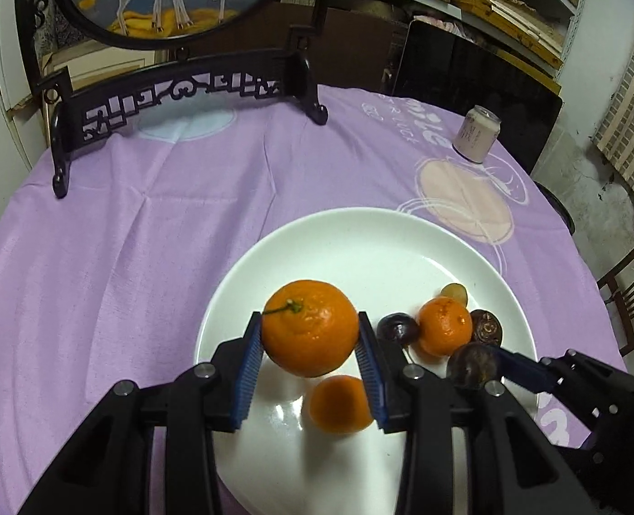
[request] Looking at this photo, is the spot at [197, 104] farther from the camera than the spot at [106, 238]?
(a) No
(b) Yes
[reply] (b)
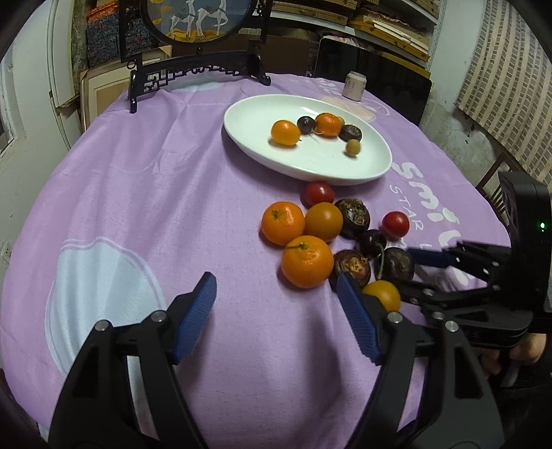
[request] Looking at this photo, is the spot at [244, 59] farther from the camera than the spot at [177, 286]?
(a) No
(b) Yes
[reply] (b)
